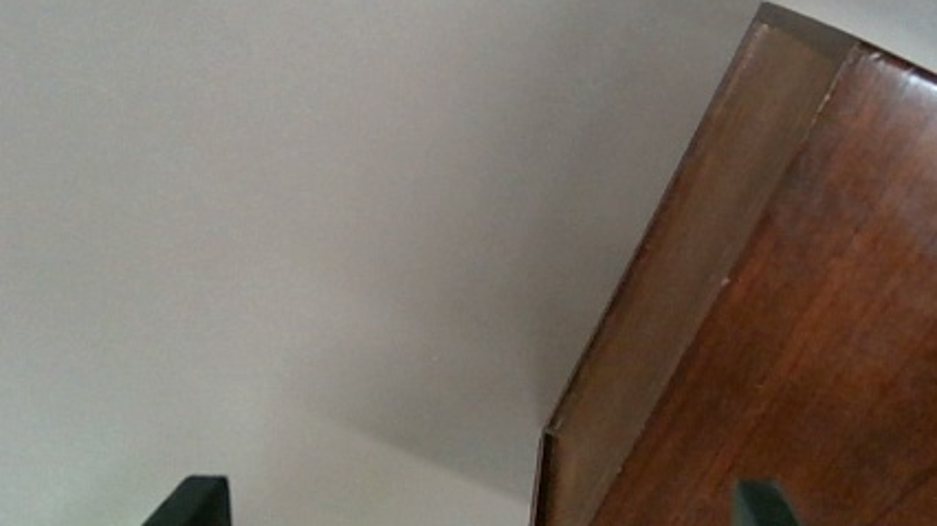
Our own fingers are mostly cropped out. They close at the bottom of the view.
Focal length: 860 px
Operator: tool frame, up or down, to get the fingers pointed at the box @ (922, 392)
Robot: down
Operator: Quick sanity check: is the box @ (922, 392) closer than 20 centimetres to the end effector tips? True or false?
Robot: false
